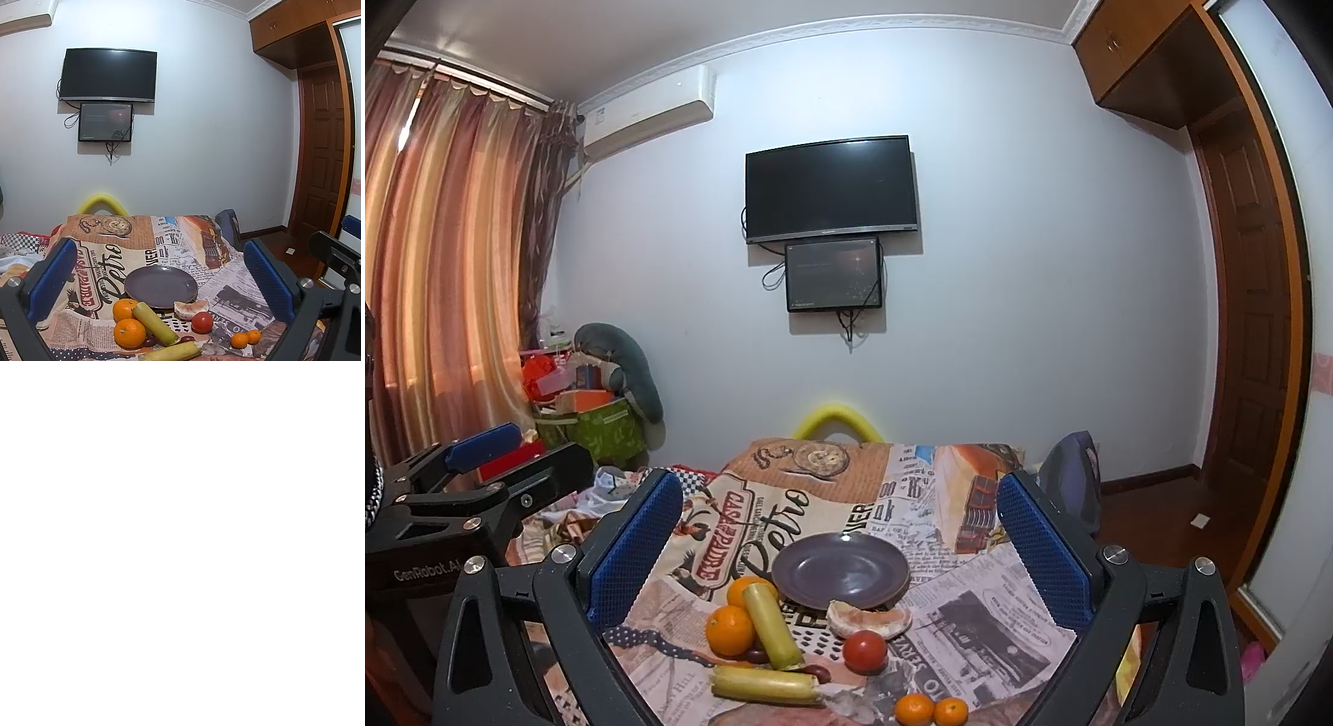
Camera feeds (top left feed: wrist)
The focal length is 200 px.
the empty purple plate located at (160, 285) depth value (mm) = 493
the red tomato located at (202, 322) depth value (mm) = 334
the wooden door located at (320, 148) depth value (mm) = 1747
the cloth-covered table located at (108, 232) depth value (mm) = 710
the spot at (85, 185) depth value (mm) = 1410
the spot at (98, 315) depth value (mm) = 350
